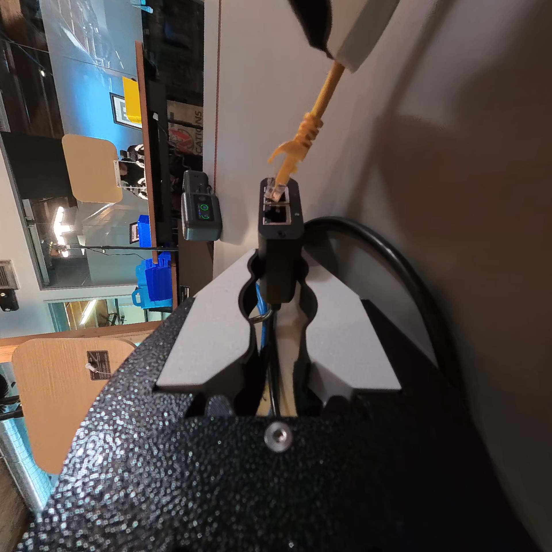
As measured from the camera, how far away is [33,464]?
3.27 meters

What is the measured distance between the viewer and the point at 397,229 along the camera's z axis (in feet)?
0.31

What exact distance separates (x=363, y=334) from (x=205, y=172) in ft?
1.80

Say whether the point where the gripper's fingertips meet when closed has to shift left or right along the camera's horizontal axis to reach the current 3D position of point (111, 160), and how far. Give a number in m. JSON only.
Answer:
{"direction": "left", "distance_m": 0.951}

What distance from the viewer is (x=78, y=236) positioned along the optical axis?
1393mm

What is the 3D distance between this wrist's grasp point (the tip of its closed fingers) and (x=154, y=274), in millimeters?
1834

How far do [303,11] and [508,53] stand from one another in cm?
5.9

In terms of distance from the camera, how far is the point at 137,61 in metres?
1.20

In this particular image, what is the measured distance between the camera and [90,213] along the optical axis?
3.21m

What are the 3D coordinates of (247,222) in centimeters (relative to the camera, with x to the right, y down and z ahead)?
(-3.2, -6.2, 26.8)

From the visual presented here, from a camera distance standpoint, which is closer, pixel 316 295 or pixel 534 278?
pixel 534 278

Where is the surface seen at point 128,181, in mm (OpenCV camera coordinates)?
(-1057, -678, 1662)

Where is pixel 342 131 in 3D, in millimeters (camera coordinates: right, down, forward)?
(35, -76, 121)

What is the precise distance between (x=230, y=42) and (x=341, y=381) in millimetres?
413

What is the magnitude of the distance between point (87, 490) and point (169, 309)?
2.65m

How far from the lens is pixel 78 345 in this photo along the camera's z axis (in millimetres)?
470

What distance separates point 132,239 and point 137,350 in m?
2.76

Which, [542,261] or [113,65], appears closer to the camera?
[542,261]

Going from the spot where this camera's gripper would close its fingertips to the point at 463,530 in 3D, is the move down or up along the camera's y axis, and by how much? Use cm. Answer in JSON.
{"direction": "down", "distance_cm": 5.9}

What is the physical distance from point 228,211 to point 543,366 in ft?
1.13

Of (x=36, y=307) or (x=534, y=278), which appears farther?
(x=36, y=307)

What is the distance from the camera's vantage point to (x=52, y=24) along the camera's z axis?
8.063ft

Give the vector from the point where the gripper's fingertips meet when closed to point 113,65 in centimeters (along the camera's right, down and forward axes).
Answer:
(-192.5, -248.4, 259.6)

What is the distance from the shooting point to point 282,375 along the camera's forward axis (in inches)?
7.87

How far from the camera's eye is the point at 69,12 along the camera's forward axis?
2473 mm

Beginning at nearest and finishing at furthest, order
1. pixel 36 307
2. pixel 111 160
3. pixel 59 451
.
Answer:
1. pixel 59 451
2. pixel 111 160
3. pixel 36 307

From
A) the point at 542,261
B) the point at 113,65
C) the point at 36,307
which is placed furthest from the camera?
the point at 36,307
